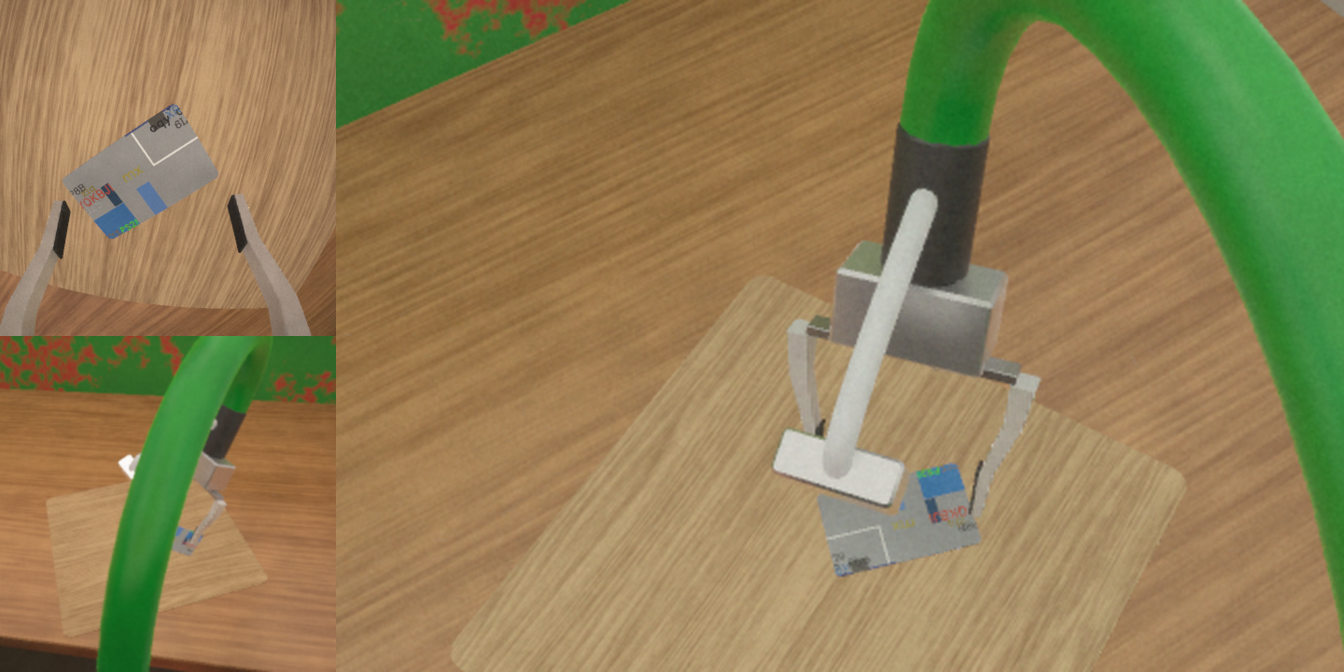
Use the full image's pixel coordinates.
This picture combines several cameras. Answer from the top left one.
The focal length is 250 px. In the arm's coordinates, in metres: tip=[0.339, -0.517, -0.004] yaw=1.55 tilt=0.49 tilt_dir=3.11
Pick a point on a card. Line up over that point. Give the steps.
Card: at (142, 172)
Going straight down, the gripper lands at: (148, 190)
Gap right in the image: about -0.003 m
Gap up in the image: about 0.012 m
Image right, in the arm's axes = (cos(yaw), sin(yaw)) = (cos(1.55), sin(1.55)) = (0.021, 1.000)
Image up, in the arm's axes = (-sin(yaw), cos(yaw)) = (-1.000, 0.021)
Move = gap right * image right + gap up * image up = -0.003 * (0.021, 1.000) + 0.012 * (-1.000, 0.021) = (-0.012, -0.003) m
New position = tip + move = (0.339, -0.517) + (-0.012, -0.003) = (0.327, -0.520) m
Distance to move = sqrt((-0.012)^2 + (-0.003)^2) = 0.012 m
Lined up to begin with (within 0.02 m)? 0.012 < 0.02, so yes
